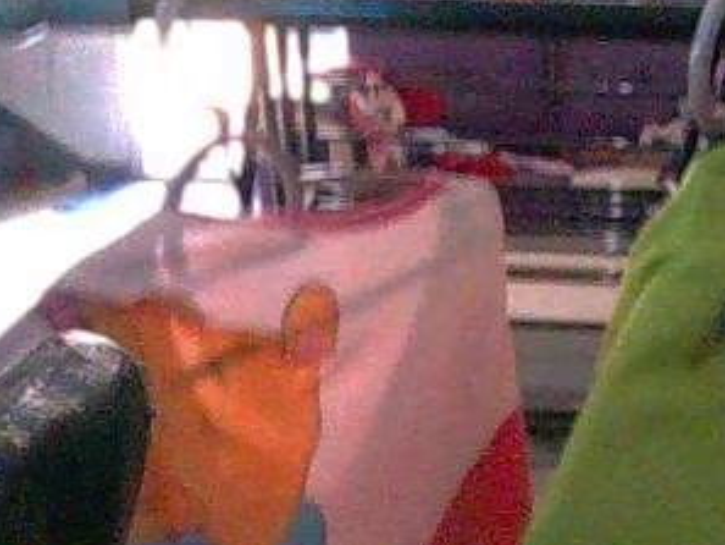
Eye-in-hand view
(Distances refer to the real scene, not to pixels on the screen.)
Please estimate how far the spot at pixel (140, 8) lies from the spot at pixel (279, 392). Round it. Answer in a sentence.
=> Taking depth into account, the spot at pixel (140, 8) and the spot at pixel (279, 392) are 19cm apart.
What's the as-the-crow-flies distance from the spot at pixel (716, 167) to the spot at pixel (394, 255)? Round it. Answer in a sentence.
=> Measured point to point, the spot at pixel (716, 167) and the spot at pixel (394, 255) are 17cm apart.
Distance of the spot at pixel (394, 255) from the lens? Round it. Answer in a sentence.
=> The range from the camera to the spot at pixel (394, 255) is 52cm.
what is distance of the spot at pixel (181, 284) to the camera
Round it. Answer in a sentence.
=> Relative to the camera, the spot at pixel (181, 284) sits at a depth of 44cm.
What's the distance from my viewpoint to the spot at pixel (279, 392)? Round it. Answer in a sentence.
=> The estimated depth of the spot at pixel (279, 392) from the camera is 48cm.
